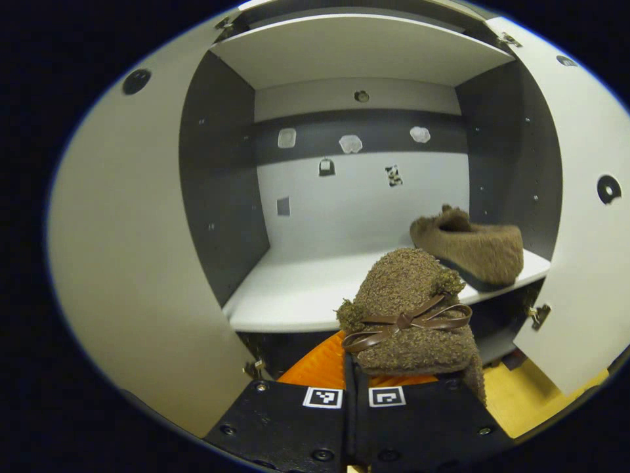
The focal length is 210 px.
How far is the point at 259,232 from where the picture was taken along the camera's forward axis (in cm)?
42.4

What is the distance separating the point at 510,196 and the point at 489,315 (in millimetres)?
279

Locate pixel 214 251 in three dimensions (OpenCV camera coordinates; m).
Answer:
(-0.133, 0.021, 0.252)

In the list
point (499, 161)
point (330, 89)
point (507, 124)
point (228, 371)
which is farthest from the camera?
point (330, 89)

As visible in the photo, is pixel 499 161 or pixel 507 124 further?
pixel 499 161

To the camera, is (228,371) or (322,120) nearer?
(228,371)

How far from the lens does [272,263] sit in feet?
1.239

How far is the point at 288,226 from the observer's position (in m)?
0.465

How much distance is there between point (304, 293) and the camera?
0.843 ft

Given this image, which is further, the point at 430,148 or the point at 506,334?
the point at 430,148

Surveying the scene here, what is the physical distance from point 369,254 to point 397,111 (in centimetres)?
35.5

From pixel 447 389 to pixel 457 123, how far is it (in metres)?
0.546

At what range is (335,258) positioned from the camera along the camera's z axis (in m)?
0.365

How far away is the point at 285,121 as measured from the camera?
0.388 m

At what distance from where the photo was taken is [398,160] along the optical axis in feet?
1.293

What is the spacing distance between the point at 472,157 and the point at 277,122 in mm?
446

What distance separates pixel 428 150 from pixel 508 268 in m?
0.351

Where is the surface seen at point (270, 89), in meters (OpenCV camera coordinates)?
(-0.125, -0.373, 0.360)

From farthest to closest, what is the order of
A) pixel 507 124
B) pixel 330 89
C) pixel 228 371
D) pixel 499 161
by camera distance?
1. pixel 330 89
2. pixel 499 161
3. pixel 507 124
4. pixel 228 371

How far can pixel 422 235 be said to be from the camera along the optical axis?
0.280 metres

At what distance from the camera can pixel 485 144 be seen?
0.942ft

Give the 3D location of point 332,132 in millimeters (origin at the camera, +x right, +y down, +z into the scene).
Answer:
(26, -246, 389)

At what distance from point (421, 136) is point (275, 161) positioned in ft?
1.059
